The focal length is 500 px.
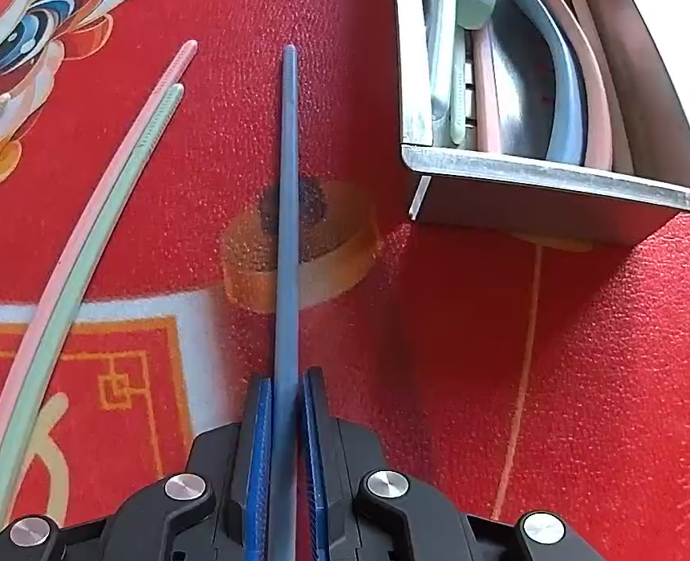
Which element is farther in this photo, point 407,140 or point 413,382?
point 413,382

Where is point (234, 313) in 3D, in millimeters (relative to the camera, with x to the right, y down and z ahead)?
(-30, 9, 135)

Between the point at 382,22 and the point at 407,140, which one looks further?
the point at 382,22

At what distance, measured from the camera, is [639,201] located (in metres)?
0.11

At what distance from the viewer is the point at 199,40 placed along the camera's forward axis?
169 millimetres

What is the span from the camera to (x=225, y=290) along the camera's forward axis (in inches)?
5.39

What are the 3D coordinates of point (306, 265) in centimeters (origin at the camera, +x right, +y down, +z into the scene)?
(-1.1, -0.4, 14.0)

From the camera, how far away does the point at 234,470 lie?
3.22 inches

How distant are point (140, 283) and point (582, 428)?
0.14m

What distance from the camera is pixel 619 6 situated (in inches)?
5.71

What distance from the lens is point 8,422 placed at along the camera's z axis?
4.51 inches

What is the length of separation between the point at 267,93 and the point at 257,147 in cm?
2.3

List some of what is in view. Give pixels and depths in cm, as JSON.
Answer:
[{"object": "blue chopstick", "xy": [286, 189], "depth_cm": 14.5}, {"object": "metal utensil tray", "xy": [556, 178], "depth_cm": 10.7}, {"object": "green chopstick", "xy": [106, 215], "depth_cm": 13.8}]

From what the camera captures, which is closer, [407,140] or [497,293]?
[407,140]

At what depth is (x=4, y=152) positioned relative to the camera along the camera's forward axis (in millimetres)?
150

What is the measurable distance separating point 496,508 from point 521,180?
84 mm

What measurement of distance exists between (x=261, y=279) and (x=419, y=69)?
71 mm

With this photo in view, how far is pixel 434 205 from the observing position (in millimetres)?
133
